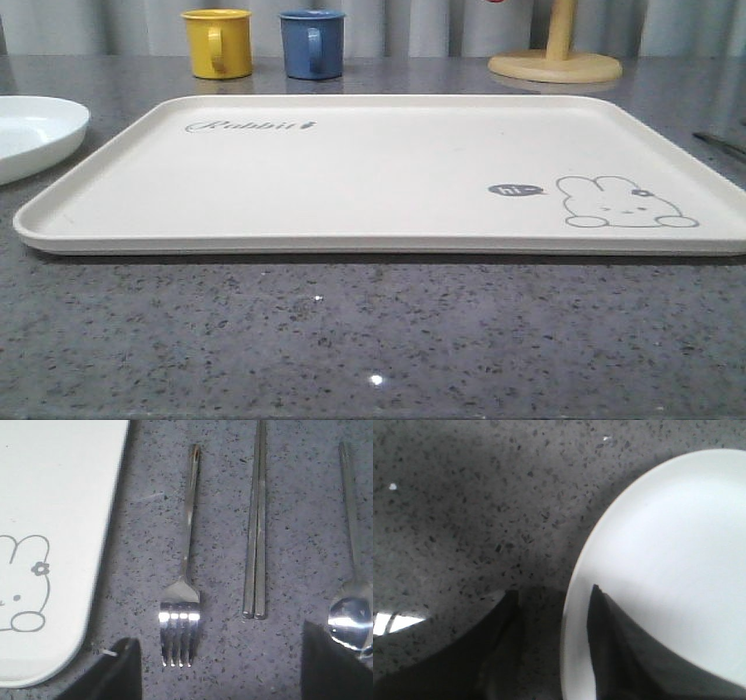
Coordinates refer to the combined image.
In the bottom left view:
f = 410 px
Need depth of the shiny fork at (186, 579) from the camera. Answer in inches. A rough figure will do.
Roughly 11 in.
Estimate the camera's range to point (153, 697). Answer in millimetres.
Approximately 233 mm.
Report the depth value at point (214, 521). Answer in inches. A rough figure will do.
It's 12 in away.
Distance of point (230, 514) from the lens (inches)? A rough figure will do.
Around 12 in.
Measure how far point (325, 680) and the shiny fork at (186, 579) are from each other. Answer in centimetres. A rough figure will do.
Looks like 18 cm.
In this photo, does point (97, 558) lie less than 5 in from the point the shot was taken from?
No.
